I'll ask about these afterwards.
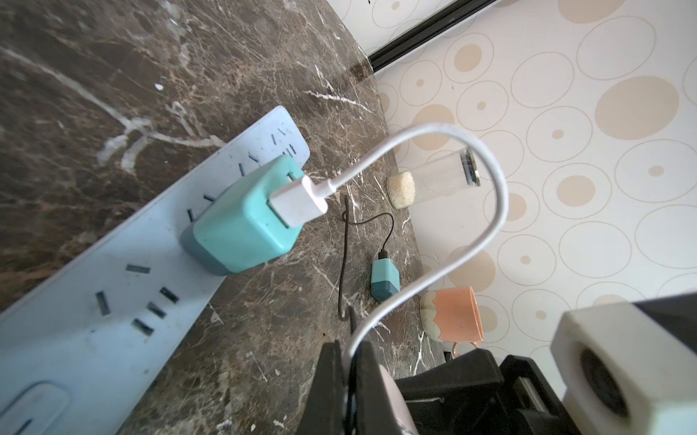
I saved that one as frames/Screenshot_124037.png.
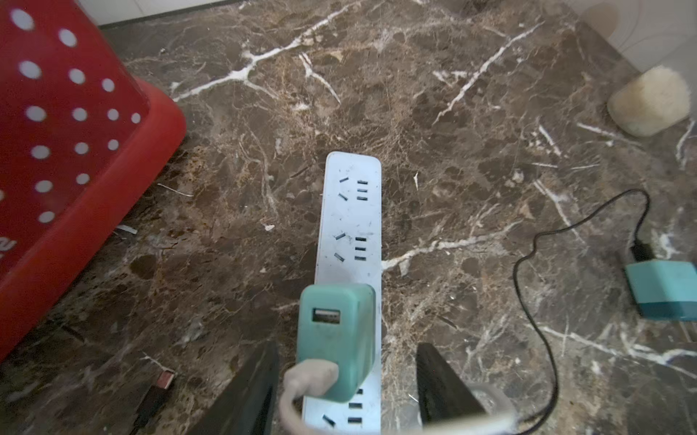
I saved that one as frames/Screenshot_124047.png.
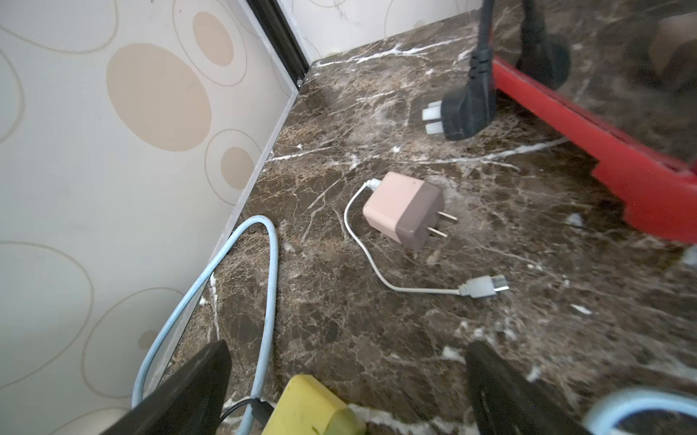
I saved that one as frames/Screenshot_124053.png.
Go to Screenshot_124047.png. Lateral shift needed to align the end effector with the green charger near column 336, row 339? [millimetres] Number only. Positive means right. -4
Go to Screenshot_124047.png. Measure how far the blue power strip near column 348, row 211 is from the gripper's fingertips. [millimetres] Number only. 96
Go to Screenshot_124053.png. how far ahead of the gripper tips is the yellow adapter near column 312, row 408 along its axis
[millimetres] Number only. 10
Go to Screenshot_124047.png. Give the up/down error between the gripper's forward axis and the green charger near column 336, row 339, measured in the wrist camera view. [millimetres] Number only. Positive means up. 4
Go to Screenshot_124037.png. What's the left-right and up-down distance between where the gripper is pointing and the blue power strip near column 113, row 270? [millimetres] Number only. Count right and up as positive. -80, 35
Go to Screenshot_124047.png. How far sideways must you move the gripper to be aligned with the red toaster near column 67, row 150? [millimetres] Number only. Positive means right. -143
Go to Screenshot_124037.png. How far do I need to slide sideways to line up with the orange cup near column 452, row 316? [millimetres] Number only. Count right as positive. 189
